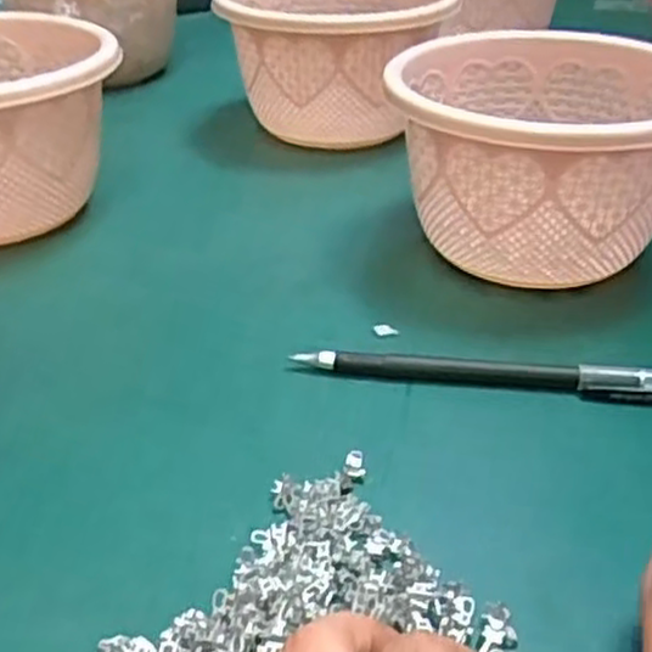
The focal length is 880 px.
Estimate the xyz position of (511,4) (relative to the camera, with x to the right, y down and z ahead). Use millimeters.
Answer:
(140, -243, 673)

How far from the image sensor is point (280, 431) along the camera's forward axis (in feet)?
1.061

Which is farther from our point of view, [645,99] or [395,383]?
[645,99]

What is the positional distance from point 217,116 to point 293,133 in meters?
0.082

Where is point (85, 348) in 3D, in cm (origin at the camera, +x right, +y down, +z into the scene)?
(-9.9, 0.9, 36.5)

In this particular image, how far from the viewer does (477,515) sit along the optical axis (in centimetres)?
28.6

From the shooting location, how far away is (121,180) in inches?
19.49

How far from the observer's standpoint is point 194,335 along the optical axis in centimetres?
38.1

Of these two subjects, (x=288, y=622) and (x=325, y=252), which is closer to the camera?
(x=288, y=622)

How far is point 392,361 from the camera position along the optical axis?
1.137ft

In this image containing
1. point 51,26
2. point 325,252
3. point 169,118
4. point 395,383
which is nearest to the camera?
point 395,383

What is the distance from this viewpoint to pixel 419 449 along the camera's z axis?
312 mm

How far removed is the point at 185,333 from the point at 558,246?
0.165 m

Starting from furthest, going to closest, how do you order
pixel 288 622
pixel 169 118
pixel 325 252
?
pixel 169 118 → pixel 325 252 → pixel 288 622

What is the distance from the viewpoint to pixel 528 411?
1.098ft

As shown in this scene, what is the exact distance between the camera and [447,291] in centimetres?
41.3

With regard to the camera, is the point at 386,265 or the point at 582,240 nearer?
the point at 582,240

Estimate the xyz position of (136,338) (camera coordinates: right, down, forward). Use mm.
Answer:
(-81, 5, 376)

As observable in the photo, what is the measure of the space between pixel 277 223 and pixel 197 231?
0.042m

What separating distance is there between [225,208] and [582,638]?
0.306 metres

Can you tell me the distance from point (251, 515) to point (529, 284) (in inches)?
7.30

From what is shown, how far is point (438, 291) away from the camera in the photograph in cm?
41.3

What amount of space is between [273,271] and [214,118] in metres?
0.217
